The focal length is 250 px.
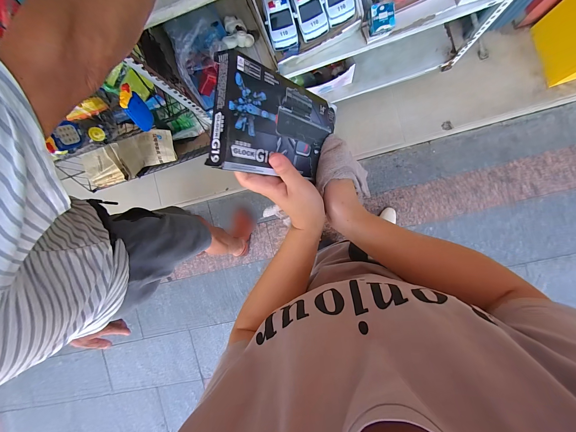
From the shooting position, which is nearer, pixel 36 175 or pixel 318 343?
pixel 318 343

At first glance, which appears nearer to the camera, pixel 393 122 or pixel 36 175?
pixel 36 175

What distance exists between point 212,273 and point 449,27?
5.280ft

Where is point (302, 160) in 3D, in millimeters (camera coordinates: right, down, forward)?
(18, -71, 326)

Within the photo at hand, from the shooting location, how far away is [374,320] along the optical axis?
0.233 metres

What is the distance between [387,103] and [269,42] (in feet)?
2.031

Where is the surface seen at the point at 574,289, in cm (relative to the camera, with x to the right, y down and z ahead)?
(139.3, 35.9, 123.1)

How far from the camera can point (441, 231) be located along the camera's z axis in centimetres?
125.6

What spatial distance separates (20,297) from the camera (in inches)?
12.36

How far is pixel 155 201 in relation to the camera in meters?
1.309

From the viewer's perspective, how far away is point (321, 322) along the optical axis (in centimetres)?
23.8

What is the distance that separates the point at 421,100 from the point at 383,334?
1.161 m

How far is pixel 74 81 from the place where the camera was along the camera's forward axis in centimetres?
27.0

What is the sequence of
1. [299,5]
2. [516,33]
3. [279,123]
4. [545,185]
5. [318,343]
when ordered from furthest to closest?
[545,185], [516,33], [299,5], [279,123], [318,343]

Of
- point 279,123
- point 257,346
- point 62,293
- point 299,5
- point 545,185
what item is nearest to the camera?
point 257,346

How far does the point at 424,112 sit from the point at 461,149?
0.322 m

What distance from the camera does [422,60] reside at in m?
1.042

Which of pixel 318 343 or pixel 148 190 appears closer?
pixel 318 343

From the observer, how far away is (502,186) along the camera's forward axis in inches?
48.36

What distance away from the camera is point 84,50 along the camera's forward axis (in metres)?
0.270

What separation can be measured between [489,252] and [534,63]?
830mm

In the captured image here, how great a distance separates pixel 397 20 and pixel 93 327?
107.1 cm

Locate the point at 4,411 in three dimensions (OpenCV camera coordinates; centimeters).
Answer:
(-194.2, 133.6, 173.1)
